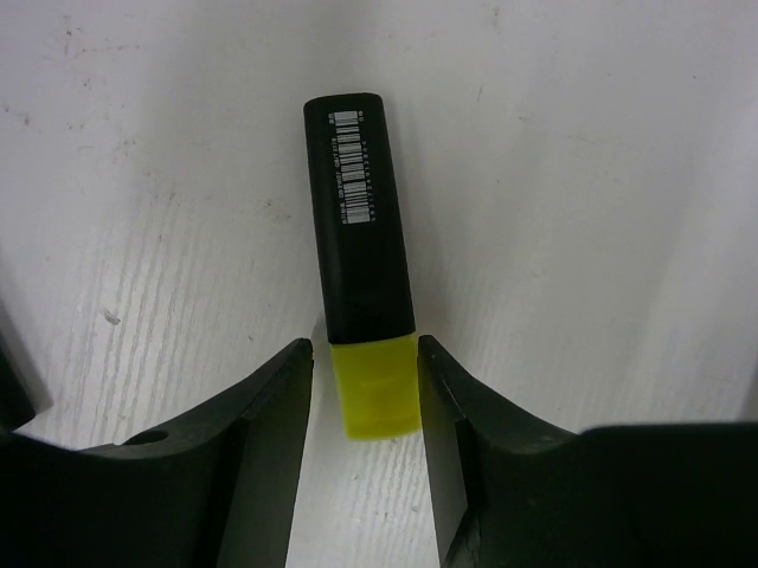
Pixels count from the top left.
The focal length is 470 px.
[request] I'm about to grab the yellow highlighter. How wide is it, in millimeters?
[reply] 26 millimetres
[request] What is the longest measurement of the yellow highlighter, in millimeters?
[reply] 104 millimetres
